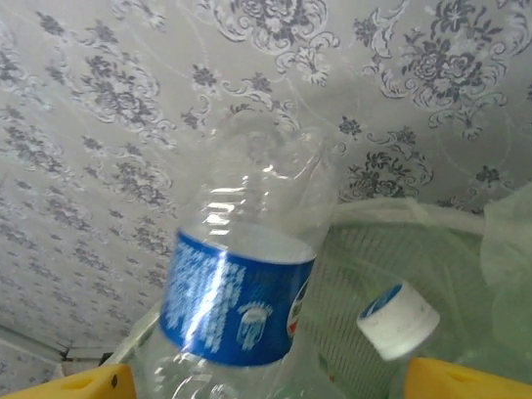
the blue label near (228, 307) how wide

approx. 0.050 meters

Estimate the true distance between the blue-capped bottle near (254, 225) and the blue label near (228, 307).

approx. 0.029 meters

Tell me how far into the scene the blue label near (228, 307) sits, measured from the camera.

approx. 0.130 meters

